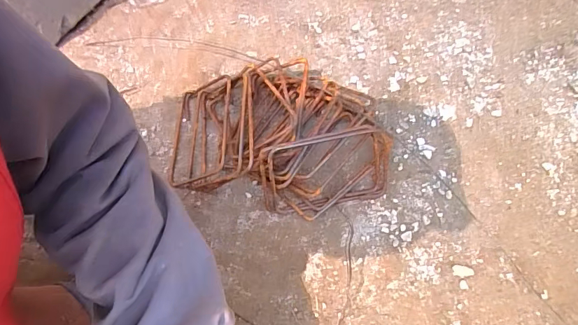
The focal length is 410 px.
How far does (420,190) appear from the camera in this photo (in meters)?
0.54

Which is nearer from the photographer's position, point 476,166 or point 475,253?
point 475,253

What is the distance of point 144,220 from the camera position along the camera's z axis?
30.0 cm

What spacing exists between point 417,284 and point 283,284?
15.6cm

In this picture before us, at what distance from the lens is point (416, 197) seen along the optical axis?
1.747 ft

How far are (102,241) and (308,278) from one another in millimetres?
261

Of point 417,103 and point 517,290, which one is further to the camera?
point 417,103

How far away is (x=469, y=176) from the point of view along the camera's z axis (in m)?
0.54

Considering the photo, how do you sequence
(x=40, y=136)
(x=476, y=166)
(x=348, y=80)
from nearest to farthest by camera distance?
(x=40, y=136)
(x=476, y=166)
(x=348, y=80)

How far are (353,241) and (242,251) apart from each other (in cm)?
13.6

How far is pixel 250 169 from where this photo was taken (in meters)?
0.51

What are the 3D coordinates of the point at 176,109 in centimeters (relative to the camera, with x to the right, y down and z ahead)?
(-16.6, -7.8, 61.0)

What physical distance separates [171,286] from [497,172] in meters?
0.45

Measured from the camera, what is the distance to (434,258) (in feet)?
1.62

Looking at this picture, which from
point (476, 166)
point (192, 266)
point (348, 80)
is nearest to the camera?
point (192, 266)

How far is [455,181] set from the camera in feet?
1.77

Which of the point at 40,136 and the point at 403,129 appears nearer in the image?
the point at 40,136

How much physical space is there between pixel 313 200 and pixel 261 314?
154 mm

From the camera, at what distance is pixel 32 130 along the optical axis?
24.5 cm

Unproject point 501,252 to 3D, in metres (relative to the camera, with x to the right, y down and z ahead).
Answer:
(0.256, 0.108, 0.496)

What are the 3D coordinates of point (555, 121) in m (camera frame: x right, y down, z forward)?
(0.380, -0.058, 0.585)

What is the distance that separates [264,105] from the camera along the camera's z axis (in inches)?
23.65

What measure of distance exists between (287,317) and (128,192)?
0.25 m
